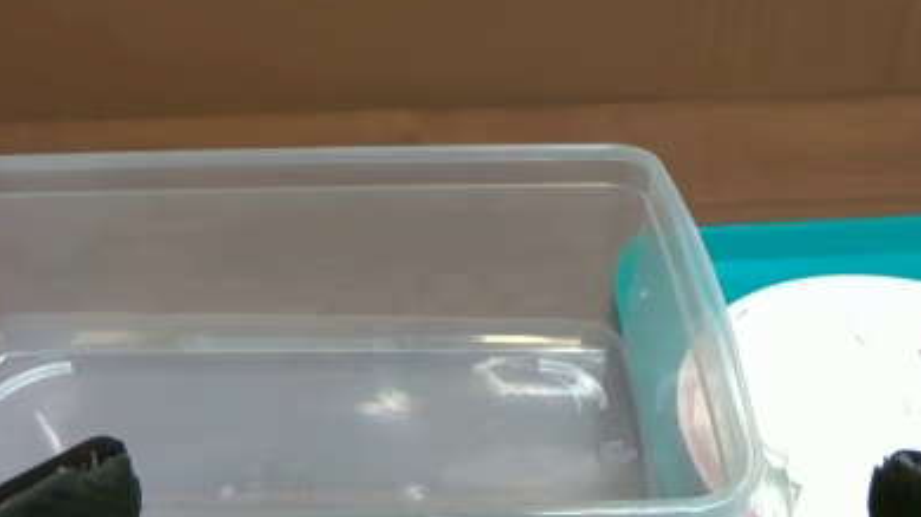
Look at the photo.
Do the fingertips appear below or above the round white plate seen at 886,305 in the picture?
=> Below
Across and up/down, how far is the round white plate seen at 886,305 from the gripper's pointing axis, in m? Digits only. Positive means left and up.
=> -0.181, -0.129
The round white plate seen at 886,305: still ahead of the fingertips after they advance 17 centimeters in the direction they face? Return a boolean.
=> True
